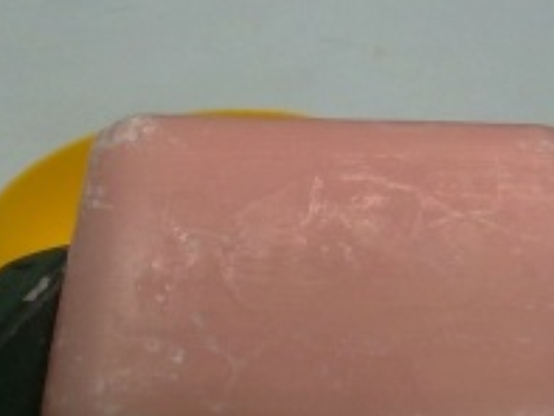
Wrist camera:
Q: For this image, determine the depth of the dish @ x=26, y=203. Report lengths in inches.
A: About 7.0 inches.
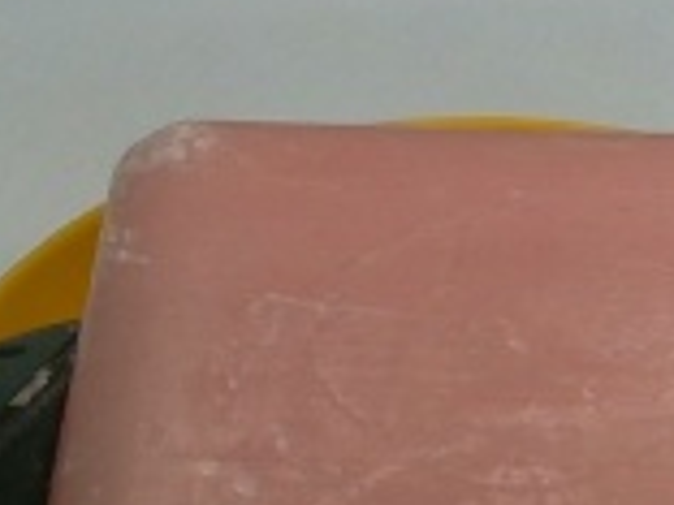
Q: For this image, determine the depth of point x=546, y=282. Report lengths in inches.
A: About 3.1 inches.
